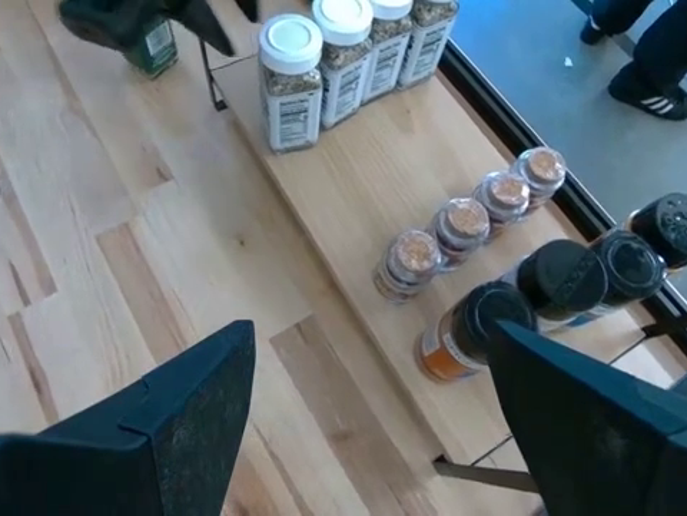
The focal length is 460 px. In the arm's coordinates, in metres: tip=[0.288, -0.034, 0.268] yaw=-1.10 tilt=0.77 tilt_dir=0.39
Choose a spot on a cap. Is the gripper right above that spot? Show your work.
Cap: pixel (291, 35)
Going straight down, the gripper lands at: (315, 423)
Error right in the image ≈ -0.031 m
Error up in the image ≈ 0.248 m
Image right, in the arm's axes = (cos(yaw), sin(yaw)) = (cos(-1.10), sin(-1.10)) = (0.454, -0.891)
Image up, in the arm's axes = (-sin(yaw), cos(yaw)) = (0.891, 0.454)
Move = error right × image right + error up × image up = -0.031 × (0.454, -0.891) + 0.248 × (0.891, 0.454) = (0.207, 0.140) m
Target = tip + move = (0.288, -0.034) + (0.207, 0.140) = (0.495, 0.106) m
Distance to move = √(0.207² + 0.140²) = 0.250 m
Lined up (within 0.02 m)? 0.250 ≥ 0.02, so no
